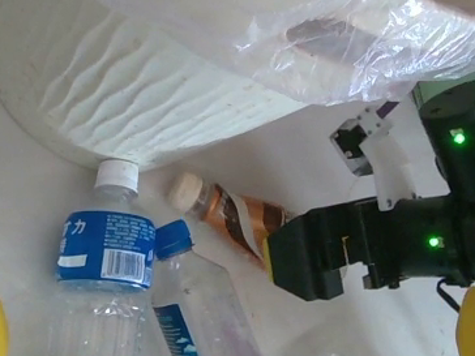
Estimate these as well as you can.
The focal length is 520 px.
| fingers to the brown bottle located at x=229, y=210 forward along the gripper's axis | 29.6 cm. |
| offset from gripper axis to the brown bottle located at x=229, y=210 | 0.2 cm right, 18.5 cm down. |
